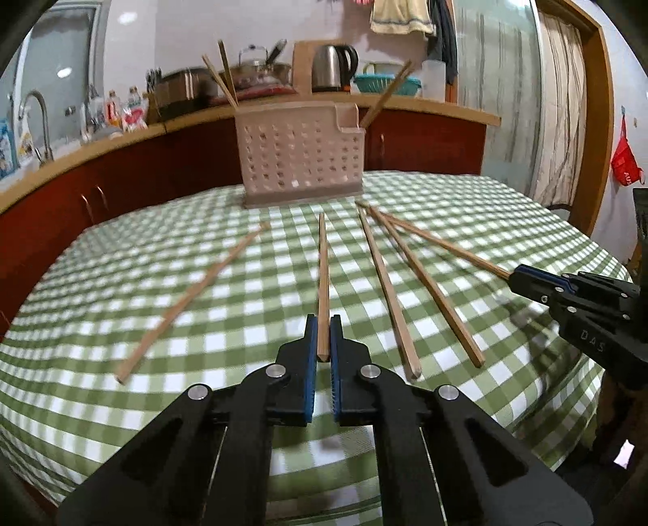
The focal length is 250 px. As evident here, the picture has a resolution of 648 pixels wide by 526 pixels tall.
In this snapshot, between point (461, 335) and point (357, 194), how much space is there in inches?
11.08

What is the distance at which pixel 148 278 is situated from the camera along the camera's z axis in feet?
0.693

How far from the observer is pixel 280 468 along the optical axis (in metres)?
0.086

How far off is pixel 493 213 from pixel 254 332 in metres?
0.387

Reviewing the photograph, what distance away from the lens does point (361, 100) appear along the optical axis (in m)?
0.579

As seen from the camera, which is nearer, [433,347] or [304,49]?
[433,347]

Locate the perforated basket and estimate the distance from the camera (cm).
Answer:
(300, 158), 32.0 cm

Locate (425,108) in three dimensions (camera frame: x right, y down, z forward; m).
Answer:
(0.283, -0.425, 0.558)

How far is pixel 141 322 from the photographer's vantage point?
0.527ft

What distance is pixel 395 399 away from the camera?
2.41 inches

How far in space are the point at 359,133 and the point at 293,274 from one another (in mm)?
235

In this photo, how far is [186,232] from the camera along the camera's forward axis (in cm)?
29.9

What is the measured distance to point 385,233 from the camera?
276 millimetres

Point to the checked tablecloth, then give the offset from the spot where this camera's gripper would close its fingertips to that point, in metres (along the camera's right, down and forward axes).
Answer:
[506, 227], offset (0.265, -0.084, 0.159)

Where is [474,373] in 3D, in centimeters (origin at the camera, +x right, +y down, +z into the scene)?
(9.3, 6.9, 12.3)

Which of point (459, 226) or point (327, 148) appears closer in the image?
point (459, 226)

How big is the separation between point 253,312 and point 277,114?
0.814 feet

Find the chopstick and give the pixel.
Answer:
(322, 279)

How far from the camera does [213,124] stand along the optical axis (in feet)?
2.193

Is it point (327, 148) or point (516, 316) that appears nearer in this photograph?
point (516, 316)
